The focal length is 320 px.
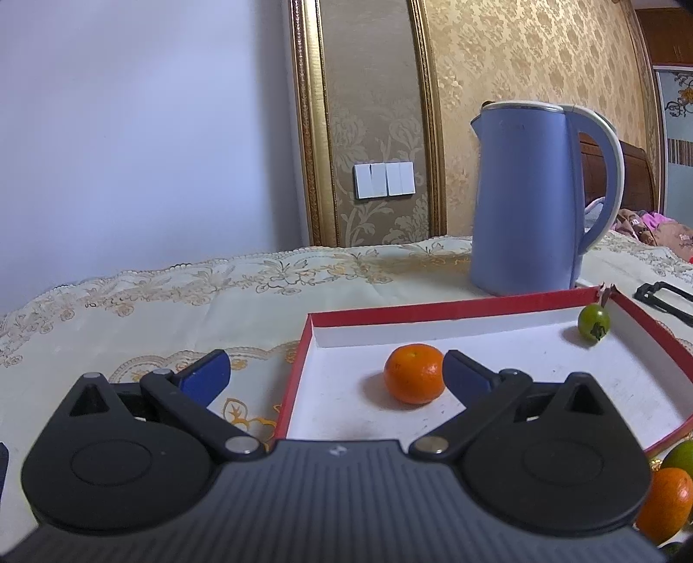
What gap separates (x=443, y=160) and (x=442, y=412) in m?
0.829

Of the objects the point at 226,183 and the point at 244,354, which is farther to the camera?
the point at 226,183

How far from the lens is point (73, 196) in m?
0.653

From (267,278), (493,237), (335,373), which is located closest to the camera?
(335,373)

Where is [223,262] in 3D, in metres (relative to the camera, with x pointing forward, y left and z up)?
(0.557, 0.206, 0.019)

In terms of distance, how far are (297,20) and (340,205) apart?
0.510 meters

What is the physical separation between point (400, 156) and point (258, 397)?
0.766 m

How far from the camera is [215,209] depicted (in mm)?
811

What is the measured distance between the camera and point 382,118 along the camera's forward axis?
2.580ft

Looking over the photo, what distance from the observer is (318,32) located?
648mm

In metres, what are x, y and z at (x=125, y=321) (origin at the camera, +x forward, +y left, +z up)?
(0.357, 0.280, -0.063)

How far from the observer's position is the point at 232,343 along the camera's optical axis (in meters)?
0.306

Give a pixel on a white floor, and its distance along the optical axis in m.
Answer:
(335,386), 0.235 m

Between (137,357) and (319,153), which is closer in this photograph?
(137,357)

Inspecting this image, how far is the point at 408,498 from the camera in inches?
1.80

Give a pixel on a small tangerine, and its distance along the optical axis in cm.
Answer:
(415, 373), 19.6 cm

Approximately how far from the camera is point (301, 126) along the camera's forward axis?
72.2 cm

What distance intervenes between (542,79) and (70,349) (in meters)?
1.669

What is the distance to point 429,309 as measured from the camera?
0.904 ft

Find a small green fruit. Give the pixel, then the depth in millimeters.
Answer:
(594, 321), 222 millimeters

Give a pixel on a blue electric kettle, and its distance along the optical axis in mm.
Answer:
[526,199], 302 mm
